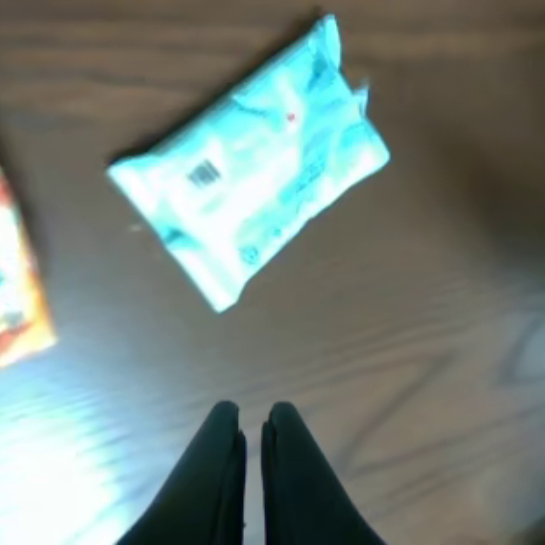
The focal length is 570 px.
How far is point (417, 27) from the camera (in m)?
0.324
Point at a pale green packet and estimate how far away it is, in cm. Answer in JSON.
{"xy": [261, 162], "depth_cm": 27.4}
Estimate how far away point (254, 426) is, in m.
0.316
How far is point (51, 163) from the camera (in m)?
0.254
